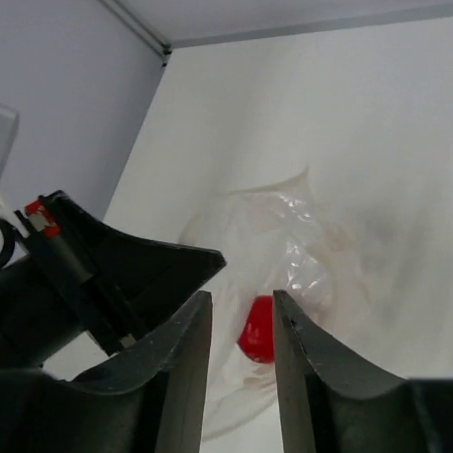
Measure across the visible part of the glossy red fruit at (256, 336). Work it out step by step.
Real size ≈ 7.1 cm
Edges: (256, 299), (256, 361)
Size in the image = 361 - 299 = 62 px
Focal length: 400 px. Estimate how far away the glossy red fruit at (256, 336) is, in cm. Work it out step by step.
Distance = focal length · real size / size in the image = 400 · 7.1 / 62 = 45.8 cm
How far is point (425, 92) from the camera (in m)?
0.48
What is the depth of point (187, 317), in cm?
11.1
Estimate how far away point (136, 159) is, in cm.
77.1
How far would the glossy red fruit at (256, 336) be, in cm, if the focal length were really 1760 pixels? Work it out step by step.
Distance = focal length · real size / size in the image = 1760 · 7.1 / 62 = 201.5 cm
